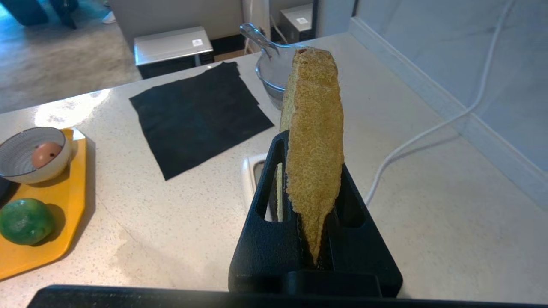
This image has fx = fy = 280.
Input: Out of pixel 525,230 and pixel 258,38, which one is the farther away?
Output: pixel 258,38
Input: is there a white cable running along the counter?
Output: yes, there is
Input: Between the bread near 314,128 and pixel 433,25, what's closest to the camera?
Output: the bread near 314,128
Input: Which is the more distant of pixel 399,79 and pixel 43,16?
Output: pixel 43,16
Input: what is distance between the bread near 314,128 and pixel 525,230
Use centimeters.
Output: 55.3 centimeters
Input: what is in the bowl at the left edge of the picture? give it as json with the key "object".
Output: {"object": "egg"}
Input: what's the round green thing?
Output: a lime, or a similar green fruit
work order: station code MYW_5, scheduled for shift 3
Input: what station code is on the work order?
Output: the station code is MYW_5.
